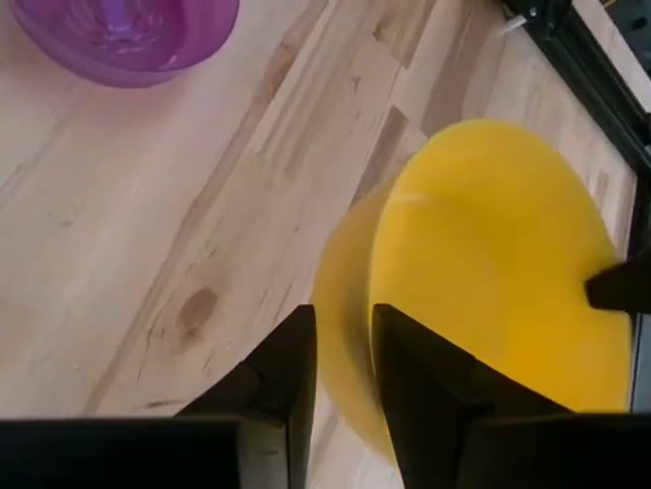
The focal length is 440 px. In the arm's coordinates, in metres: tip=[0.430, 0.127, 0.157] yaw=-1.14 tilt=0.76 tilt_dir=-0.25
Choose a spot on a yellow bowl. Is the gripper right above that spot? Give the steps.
Yellow bowl: pixel (472, 243)
Going straight down, the gripper lands at: (174, 330)
Gap right in the image ≈ 0.079 m
Gap up in the image ≈ 0.033 m
Image right, in the arm's axes = (cos(yaw), sin(yaw)) = (cos(-1.14), sin(-1.14)) = (0.418, -0.909)
Image up, in the arm's axes = (-sin(yaw), cos(yaw)) = (0.909, 0.418)
Move = gap right × image right + gap up × image up = 0.079 × (0.418, -0.909) + 0.033 × (0.909, 0.418) = (0.063, -0.058) m
Goal = tip + move = (0.430, 0.127) + (0.063, -0.058) = (0.493, 0.069) m
Length of the move = √(0.063² + (-0.058)²) = 0.086 m
Lined up (within 0.02 m)? 0.086 ≥ 0.02, so no
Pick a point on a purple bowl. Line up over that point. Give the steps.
Purple bowl: pixel (126, 42)
Going straight down, the gripper lands at: (174, 330)
Gap right in the image ≈ -0.041 m
Gap up in the image ≈ 0.162 m
Image right, in the arm's axes = (cos(yaw), sin(yaw)) = (cos(-1.14), sin(-1.14)) = (0.418, -0.909)
Image up, in the arm's axes = (-sin(yaw), cos(yaw)) = (0.909, 0.418)
Move = gap right × image right + gap up × image up = -0.041 × (0.418, -0.909) + 0.162 × (0.909, 0.418) = (0.130, 0.105) m
Goal = tip + move = (0.430, 0.127) + (0.130, 0.105) = (0.560, 0.232) m
Length of the move = √(0.130² + 0.105²) = 0.167 m
Lined up to begin with (within 0.02 m)? 0.167 ≥ 0.02, so no
